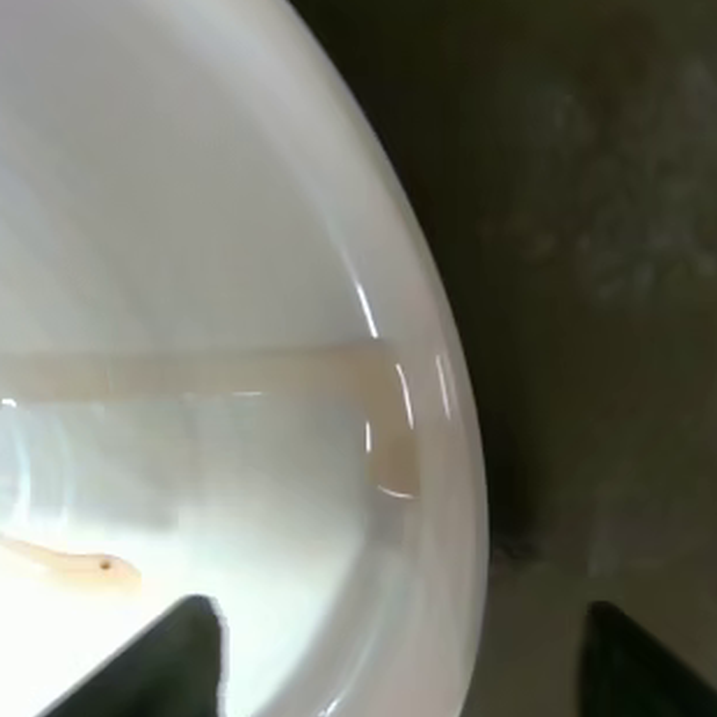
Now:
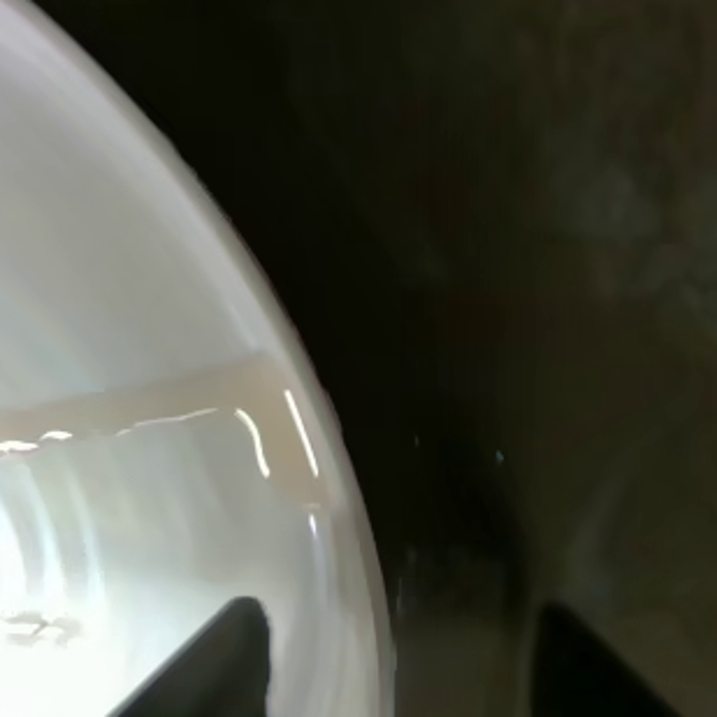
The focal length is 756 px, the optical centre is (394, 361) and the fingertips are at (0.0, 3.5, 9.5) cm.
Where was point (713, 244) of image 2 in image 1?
[647, 155]
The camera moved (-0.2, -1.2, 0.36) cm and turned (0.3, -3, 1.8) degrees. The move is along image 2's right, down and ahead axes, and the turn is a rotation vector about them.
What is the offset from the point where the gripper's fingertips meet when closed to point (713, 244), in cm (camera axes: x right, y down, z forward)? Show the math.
Match in image 1: (647, 155)
Lens distortion: small
Corrected for the turn = (647, 155) rotated by (-0.3, 3, -1.8) degrees = (685, 147)
Disparity in y = 147 - 244 = -97 px
Pixels from centre = 147 - 361 = -214 px
Depth = (focal length * move down - pixels from centre * move ahead) / disparity = (756 * (-1.2) - (-214) * 0.36) / (-97) = (-907.2 - (-77.04)) / (-97) = -830.16 / (-97) = 8.6 cm
Right of the camera = (x - centre x) * depth / focal length = (713 - 394) * 8.6 / 756 = 3.6 cm
Down from the camera = (y - centre y) * depth / focal length = (244 - 361) * 8.6 / 756 = -1.3 cm
Offset = (right, down, depth) - fingertips = (3.6, -1.3, 8.6) - (0.0, 3.5, 9.5) = (3.6, -4.8, -0.9) cm
Between the fingers? no
